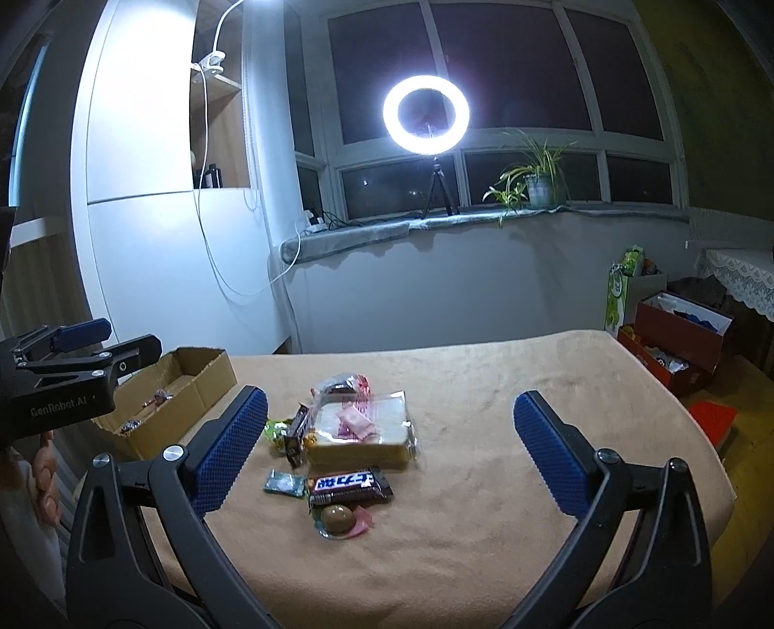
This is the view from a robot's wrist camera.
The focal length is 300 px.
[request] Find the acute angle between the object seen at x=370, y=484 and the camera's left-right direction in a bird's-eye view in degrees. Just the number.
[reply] 25
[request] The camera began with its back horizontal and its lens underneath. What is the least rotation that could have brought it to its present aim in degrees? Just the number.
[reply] 71
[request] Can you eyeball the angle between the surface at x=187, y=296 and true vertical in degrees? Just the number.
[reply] 1
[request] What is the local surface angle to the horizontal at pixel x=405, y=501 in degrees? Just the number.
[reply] 0
